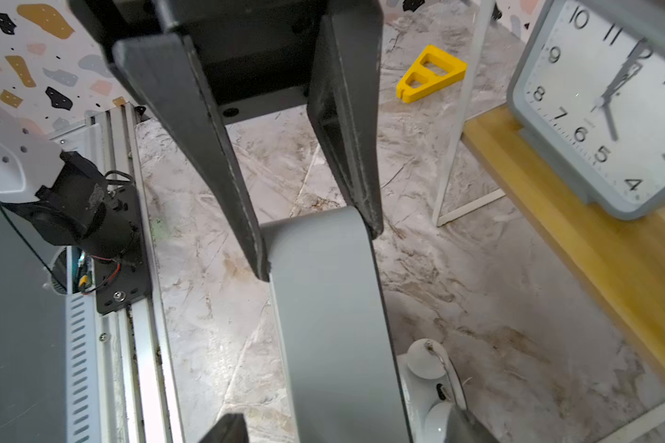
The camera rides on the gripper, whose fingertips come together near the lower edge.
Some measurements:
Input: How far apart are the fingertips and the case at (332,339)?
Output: around 2.9 centimetres
